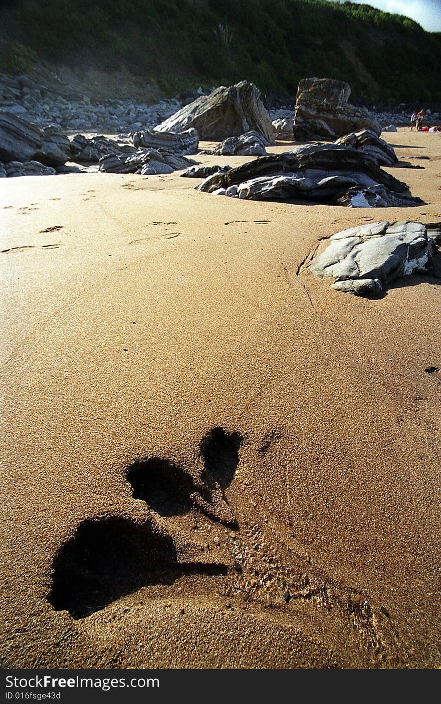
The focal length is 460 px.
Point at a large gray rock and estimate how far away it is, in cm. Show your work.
Location: (313, 178)
Edges: (197, 186), (419, 199)
Size in the image = sqrt((419 - 197)^2 + (199 - 186)^2) = 222 px
Physical size: about 240.0 cm
Distance = focal length * physical size / size in the image = 460 * 240.0 / 222 = 497.3 cm
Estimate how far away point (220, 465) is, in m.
1.502
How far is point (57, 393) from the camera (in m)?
1.686
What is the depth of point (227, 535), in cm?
132.1
